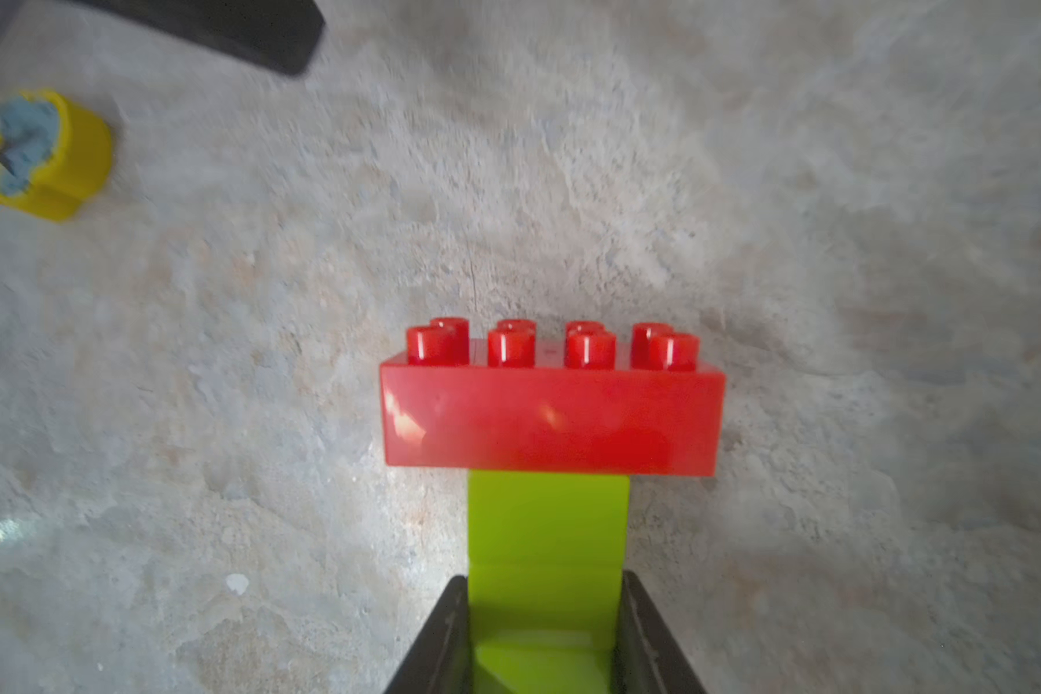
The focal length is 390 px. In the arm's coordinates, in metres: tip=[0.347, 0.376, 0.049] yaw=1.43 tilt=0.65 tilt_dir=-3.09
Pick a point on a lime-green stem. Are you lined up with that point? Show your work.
Lime-green stem: pixel (548, 523)
Going straight down, the gripper lands at: (541, 589)
Error right in the picture ≈ 0.004 m
Error up in the picture ≈ 0.018 m
Picture right, in the arm's axes = (cos(yaw), sin(yaw)) = (cos(1.43), sin(1.43)) = (0.140, 0.990)
Picture up, in the arm's axes = (-sin(yaw), cos(yaw)) = (-0.990, 0.140)
Move = error right · picture right + error up · picture up = 0.004 · (0.140, 0.990) + 0.018 · (-0.990, 0.140) = (-0.017, 0.006) m
Target = tip + move = (0.347, 0.376) + (-0.017, 0.006) = (0.330, 0.382) m
Length of the move = √((-0.017)² + 0.006²) = 0.018 m
Lined up (within 0.02 m)? 0.018 < 0.02, so yes
